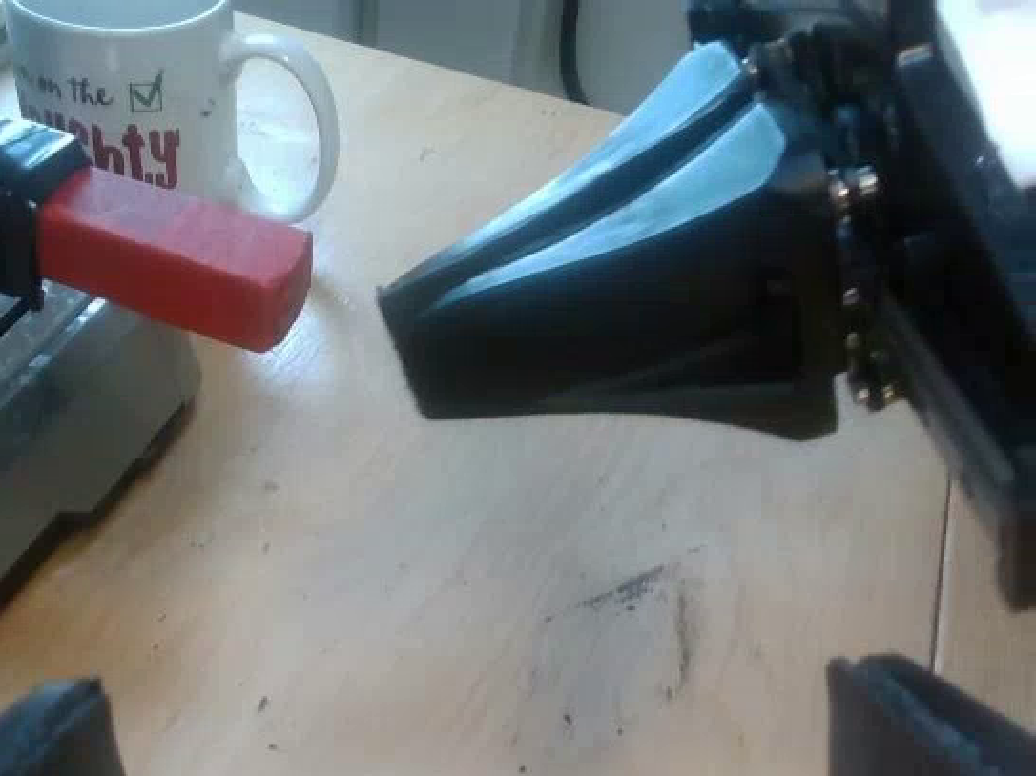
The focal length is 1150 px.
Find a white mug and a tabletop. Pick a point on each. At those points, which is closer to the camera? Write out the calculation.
White mug: pixel (178, 96), depth ≈ 41.4 cm
Tabletop: pixel (445, 572), depth ≈ 35.7 cm
Depths: 35.7 < 41.4
Answer: tabletop
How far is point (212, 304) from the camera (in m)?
0.21
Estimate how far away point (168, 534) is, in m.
0.36
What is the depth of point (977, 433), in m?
0.15
